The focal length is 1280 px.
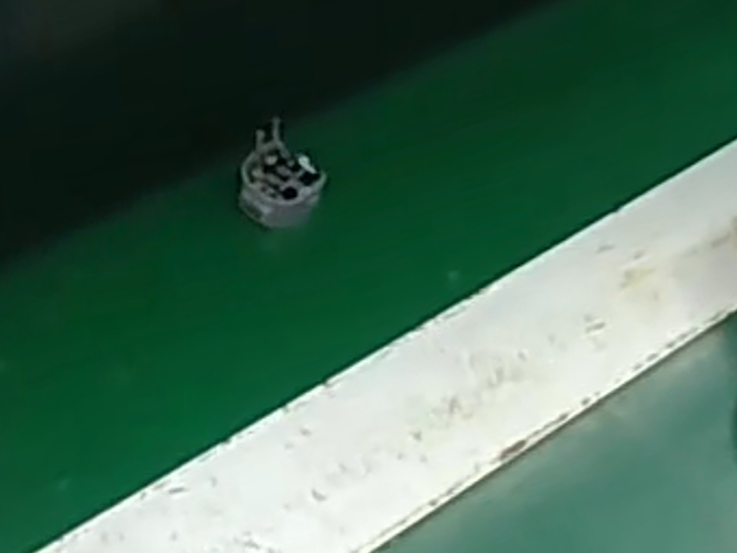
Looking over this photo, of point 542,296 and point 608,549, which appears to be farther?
point 542,296

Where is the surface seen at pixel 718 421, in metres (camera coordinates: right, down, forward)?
(0.102, 0.043, 0.393)

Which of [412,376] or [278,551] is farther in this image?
[412,376]

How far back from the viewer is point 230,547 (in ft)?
1.141

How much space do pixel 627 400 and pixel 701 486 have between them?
1.26 inches

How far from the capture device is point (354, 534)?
35.5cm

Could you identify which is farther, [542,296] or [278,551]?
[542,296]

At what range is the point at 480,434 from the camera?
1.245ft

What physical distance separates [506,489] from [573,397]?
3.8 cm

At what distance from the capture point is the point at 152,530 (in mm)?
346

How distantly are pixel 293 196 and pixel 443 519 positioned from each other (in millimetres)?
120

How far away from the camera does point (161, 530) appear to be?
34.7 cm

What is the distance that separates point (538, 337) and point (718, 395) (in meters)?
0.055

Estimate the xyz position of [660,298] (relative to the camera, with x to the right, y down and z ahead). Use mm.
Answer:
(91, 7, 417)

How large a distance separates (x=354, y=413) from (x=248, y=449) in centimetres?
3.3

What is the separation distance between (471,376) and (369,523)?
60mm

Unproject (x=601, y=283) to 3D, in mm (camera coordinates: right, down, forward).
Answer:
(73, 2, 419)

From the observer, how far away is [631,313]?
41.3 cm

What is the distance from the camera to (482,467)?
374 millimetres

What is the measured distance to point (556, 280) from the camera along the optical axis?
16.32 inches

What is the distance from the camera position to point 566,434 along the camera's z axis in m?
0.385
